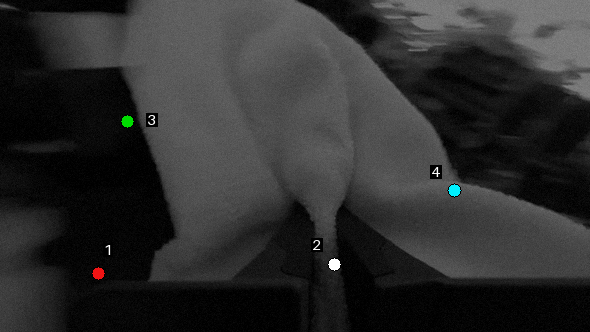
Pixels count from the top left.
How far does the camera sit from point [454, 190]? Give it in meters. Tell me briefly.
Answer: It's roughly 0.096 m from the lens.
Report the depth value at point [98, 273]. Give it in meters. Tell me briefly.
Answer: Approximately 0.106 m.
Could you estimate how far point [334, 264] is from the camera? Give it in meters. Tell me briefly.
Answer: I'd estimate 0.082 m.
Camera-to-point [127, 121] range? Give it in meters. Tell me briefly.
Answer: That's 0.108 m.
